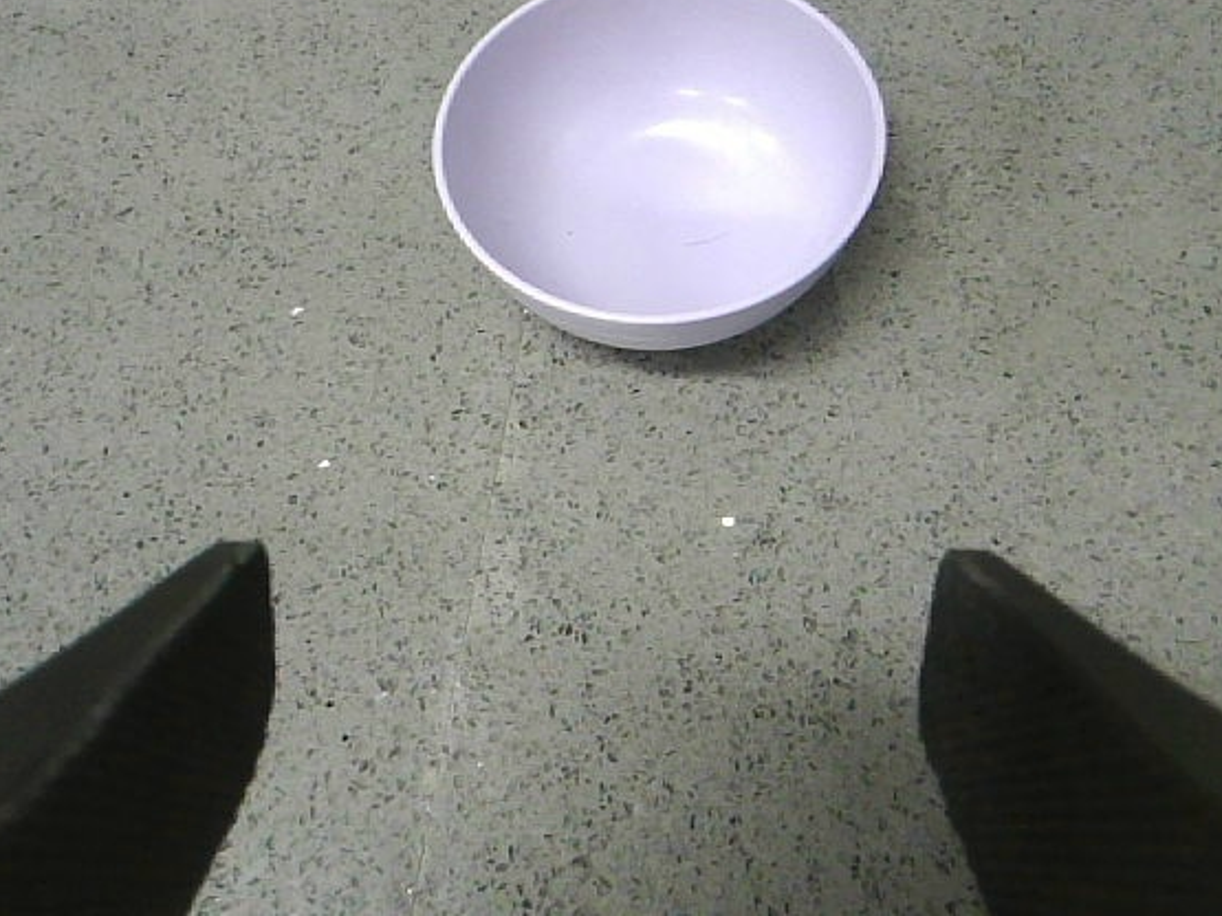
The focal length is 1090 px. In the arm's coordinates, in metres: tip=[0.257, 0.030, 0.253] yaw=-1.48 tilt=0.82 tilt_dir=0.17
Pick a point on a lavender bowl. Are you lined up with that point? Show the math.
Lavender bowl: pixel (659, 153)
Where the gripper would land if lowered vertically: (646, 772)
Error right in the image ≈ 0.006 m
Error up in the image ≈ 0.198 m
Image right, in the arm's axes = (cos(yaw), sin(yaw)) = (cos(-1.48), sin(-1.48)) = (0.091, -0.996)
Image up, in the arm's axes = (-sin(yaw), cos(yaw)) = (0.996, 0.091)
Move = error right × image right + error up × image up = 0.006 × (0.091, -0.996) + 0.198 × (0.996, 0.091) = (0.198, 0.012) m
Goal = tip + move = (0.257, 0.030) + (0.198, 0.012) = (0.455, 0.042) m
Length of the move = √(0.198² + 0.012²) = 0.198 m
Lined up (within 0.02 m)? 0.198 ≥ 0.02, so no
